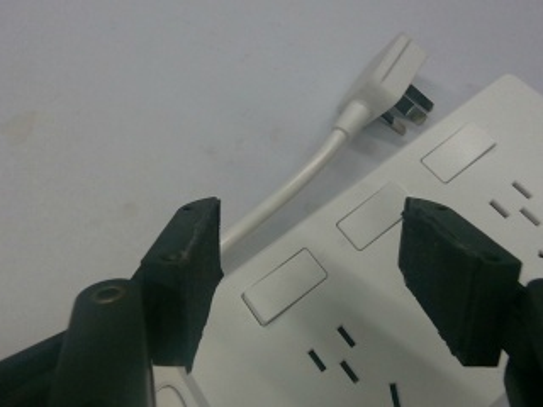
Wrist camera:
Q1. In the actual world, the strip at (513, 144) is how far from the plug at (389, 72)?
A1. about 5.8cm

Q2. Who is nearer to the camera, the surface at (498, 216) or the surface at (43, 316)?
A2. the surface at (498, 216)

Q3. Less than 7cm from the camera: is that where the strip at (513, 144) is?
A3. no

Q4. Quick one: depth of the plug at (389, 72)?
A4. about 15.2cm

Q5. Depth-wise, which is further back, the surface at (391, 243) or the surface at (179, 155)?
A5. the surface at (179, 155)

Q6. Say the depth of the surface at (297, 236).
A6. about 13.9cm

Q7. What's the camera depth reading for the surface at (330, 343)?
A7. about 12.4cm

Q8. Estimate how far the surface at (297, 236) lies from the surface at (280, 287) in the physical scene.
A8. about 2.0cm

